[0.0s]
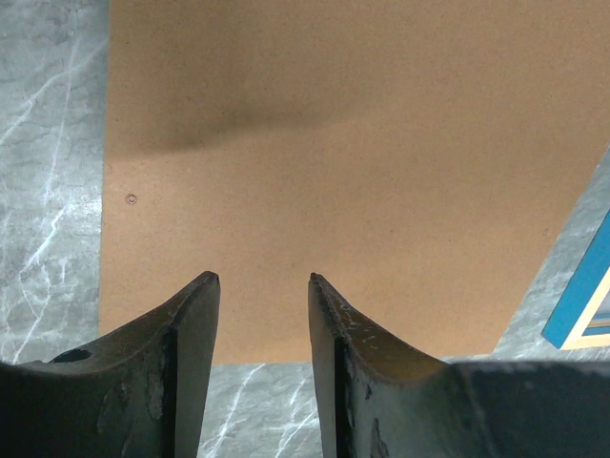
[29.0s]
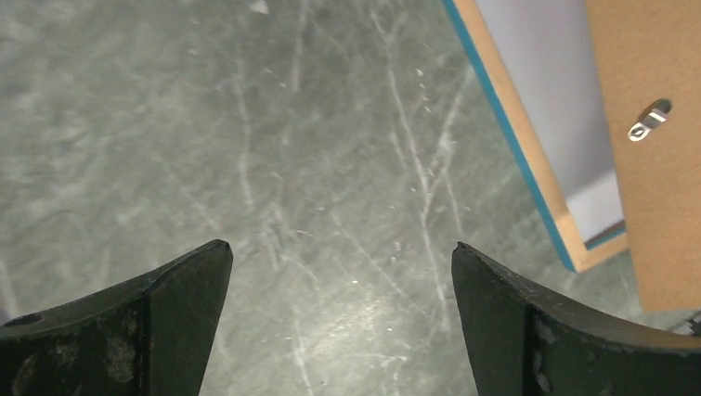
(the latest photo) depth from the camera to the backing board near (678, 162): 0.189 metres
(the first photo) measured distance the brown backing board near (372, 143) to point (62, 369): 0.196 metres
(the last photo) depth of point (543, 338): 0.077 metres
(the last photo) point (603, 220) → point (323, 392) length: 0.293 metres
